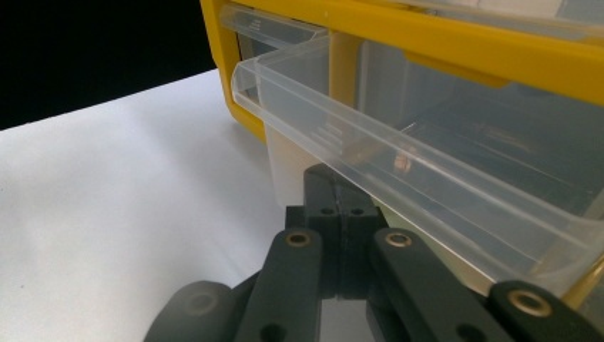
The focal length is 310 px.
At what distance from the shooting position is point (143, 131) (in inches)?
11.36

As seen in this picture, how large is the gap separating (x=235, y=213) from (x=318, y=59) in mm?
111

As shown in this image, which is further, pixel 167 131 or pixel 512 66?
pixel 167 131

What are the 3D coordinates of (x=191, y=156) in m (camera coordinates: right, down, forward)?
(-0.091, -0.012, 0.255)

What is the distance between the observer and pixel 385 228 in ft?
0.251

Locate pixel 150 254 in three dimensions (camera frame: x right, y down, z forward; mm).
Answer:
(-89, 49, 181)

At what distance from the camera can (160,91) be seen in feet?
1.169

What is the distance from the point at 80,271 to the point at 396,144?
0.188 m

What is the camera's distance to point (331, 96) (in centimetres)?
16.4

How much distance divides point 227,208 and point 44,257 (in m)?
0.109

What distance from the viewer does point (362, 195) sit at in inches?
3.49

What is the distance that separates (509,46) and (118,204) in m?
0.233

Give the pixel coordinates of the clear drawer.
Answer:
(398, 177)

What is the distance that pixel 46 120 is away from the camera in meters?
0.317

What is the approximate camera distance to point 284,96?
0.318ft

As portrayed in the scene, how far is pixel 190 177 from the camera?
233mm

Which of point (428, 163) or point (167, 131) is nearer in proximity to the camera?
point (428, 163)

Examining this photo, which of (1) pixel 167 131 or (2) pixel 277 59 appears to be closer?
(2) pixel 277 59
